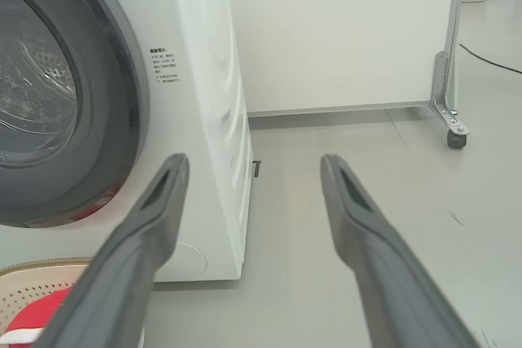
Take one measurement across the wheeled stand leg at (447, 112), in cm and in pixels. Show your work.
Real size ~ 24.2 cm
Opposite edges: (435, 64), (457, 148)
Size in pixels = sqrt((457 - 435)**2 + (148 - 64)**2) = 87 px
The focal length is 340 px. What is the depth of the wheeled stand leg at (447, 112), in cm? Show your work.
Depth = focal length * real size / size in pixels = 340 * 24.2 / 87 = 94.6 cm
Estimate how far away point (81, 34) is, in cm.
37.6
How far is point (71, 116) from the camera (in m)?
0.489
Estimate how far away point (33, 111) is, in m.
0.511
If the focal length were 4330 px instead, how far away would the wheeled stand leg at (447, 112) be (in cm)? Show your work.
Depth = focal length * real size / size in pixels = 4330 * 24.2 / 87 = 1204.4 cm
